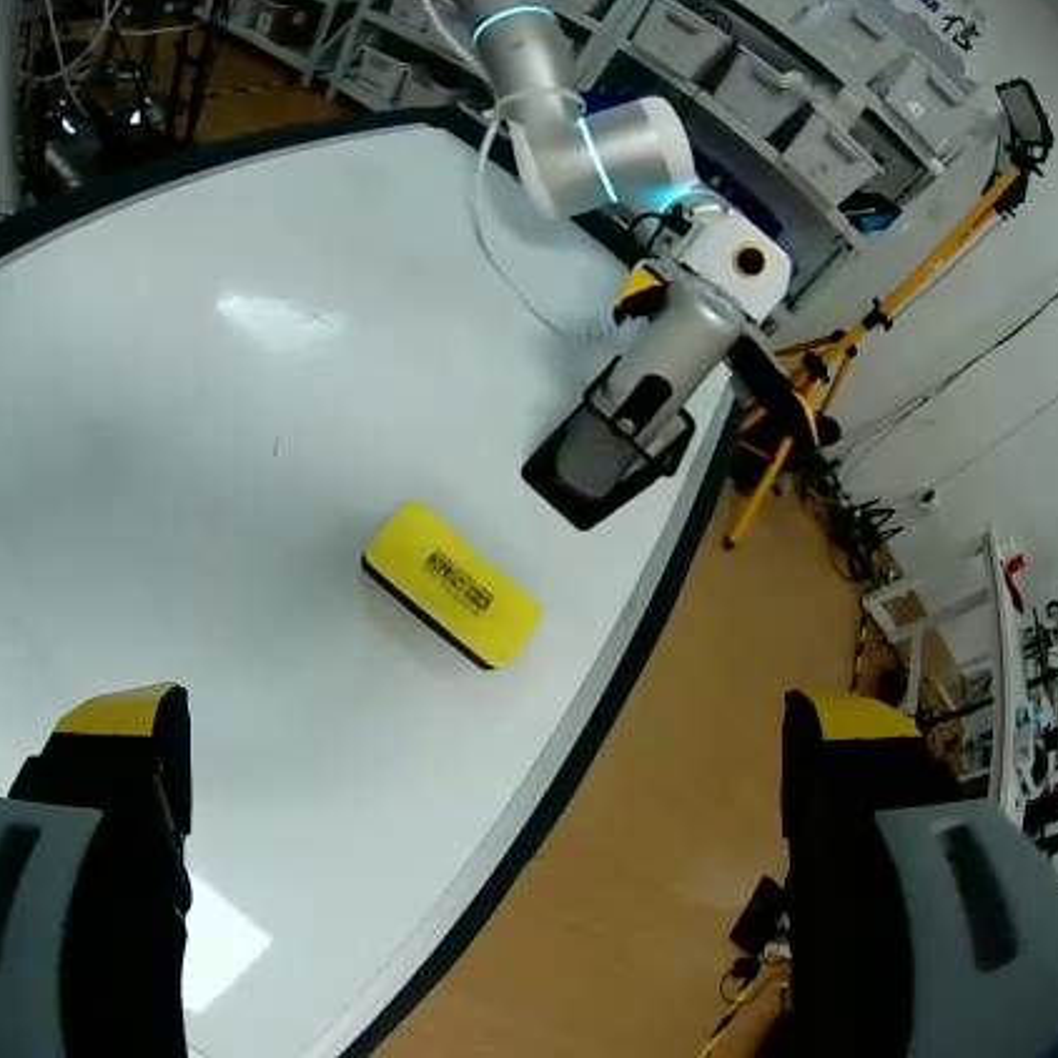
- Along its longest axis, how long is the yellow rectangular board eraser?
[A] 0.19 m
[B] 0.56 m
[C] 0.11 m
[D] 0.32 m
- [C] 0.11 m
